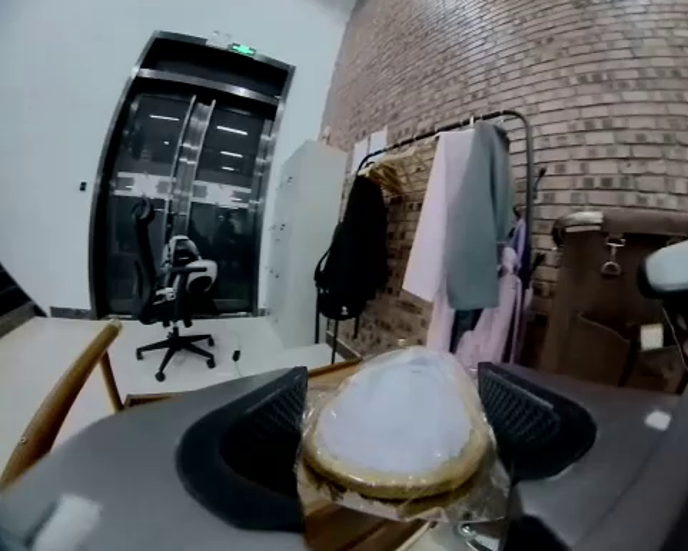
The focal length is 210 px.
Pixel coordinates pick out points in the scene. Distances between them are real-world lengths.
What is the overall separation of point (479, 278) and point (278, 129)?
9.324ft

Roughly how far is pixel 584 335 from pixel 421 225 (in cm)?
46.3

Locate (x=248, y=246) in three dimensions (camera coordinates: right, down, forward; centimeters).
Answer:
(-117.5, -33.7, 260.3)

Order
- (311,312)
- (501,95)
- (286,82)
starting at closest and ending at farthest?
(501,95) < (311,312) < (286,82)

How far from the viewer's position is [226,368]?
1.52 m

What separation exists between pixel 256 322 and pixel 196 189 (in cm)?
165.1

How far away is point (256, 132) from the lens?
2.37 m

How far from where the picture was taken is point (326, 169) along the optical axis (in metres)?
1.81

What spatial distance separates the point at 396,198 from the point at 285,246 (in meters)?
1.08

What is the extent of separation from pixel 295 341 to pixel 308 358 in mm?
191

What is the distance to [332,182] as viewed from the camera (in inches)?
72.94

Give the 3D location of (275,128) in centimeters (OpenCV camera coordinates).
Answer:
(-89.9, -175.4, 231.6)

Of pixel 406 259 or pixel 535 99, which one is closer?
pixel 535 99

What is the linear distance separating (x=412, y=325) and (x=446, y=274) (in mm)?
806

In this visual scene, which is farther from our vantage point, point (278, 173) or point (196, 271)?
point (278, 173)

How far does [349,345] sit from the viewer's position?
5.935ft

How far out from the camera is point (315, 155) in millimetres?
1740

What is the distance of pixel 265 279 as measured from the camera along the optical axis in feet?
8.56

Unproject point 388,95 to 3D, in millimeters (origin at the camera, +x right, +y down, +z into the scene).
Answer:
(292, -1451, 1389)

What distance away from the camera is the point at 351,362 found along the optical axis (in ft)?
1.79

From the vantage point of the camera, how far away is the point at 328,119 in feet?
7.72

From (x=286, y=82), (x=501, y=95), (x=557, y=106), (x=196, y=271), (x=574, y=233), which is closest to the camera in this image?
(x=574, y=233)

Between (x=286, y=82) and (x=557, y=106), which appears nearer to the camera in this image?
(x=557, y=106)
